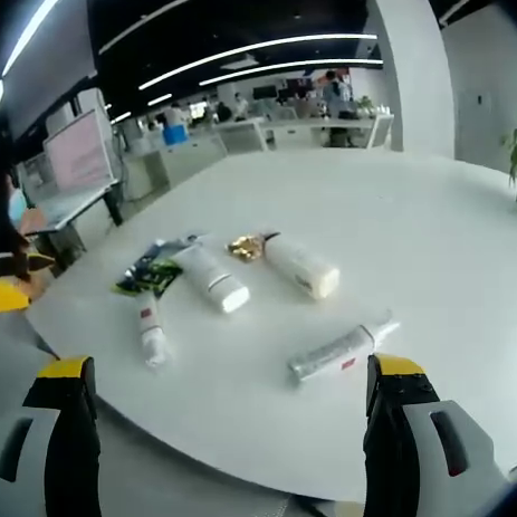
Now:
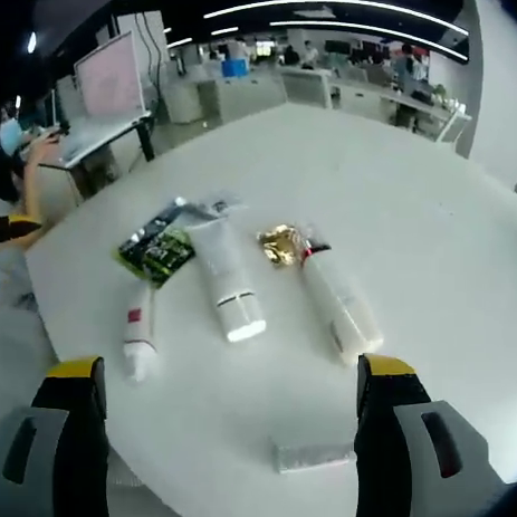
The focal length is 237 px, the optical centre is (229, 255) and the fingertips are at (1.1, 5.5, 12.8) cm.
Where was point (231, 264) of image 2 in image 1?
[211, 264]
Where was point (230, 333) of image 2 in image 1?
[224, 301]
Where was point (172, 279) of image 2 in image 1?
[167, 291]
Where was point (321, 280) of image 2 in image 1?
[279, 254]
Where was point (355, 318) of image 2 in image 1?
[311, 266]
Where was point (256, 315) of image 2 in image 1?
[239, 286]
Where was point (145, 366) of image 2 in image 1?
[163, 348]
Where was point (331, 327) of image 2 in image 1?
[297, 279]
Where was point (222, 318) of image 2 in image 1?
[214, 298]
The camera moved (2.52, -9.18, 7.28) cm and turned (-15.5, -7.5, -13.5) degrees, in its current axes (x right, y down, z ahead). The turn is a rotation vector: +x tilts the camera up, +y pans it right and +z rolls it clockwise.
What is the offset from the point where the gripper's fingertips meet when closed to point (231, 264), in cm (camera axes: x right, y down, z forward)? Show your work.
In image 1: (211, 264)
Lens distortion: small
With the camera's turn undone = (211, 264) rotated by (15.5, 7.5, 13.5) degrees = (248, 199)
Parallax in y = 199 − 264 = -65 px
Pixels from centre = 199 − 255 = -56 px
Depth = (focal length × move down − pixels from centre × move ahead) / parallax = (237 × (-9.18) − (-56) × 7.28) / (-65) = (-2175.66 − (-407.68)) / (-65) = -1767.98 / (-65) = 27.2 cm
Right of the camera = (x − centre x) × depth / focal length = (231 − 229) × 27.2 / 237 = 0.2 cm
Down from the camera = (y − centre y) × depth / focal length = (264 − 255) × 27.2 / 237 = 1.0 cm
Offset = (right, down, depth) − fingertips = (0.2, 1.0, 27.2) − (1.1, 5.5, 12.8) = (-0.9, -4.5, 14.4) cm
Is that point where the fingertips would close? no
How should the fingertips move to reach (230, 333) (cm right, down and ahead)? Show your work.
In image 1: (224, 301)
Lens distortion: small
With the camera's turn undone = (224, 301) rotated by (15.5, 7.5, 13.5) degrees = (252, 238)
Parallax in y = 238 − 333 = -95 px
Pixels from centre = 238 − 255 = -17 px
Depth = (focal length × move down − pixels from centre × move ahead) / parallax = (237 × (-9.18) − (-17) × 7.28) / (-95) = (-2175.66 − (-123.76)) / (-95) = -2051.9 / (-95) = 21.6 cm
Right of the camera ≈ 0.1 cm
Down from the camera ≈ 7.4 cm
Offset = (right, down, depth) − fingertips = (0.1, 7.4, 21.6) − (1.1, 5.5, 12.8) = (-1.0, 1.9, 8.8) cm
Is that point where the fingertips would close? no
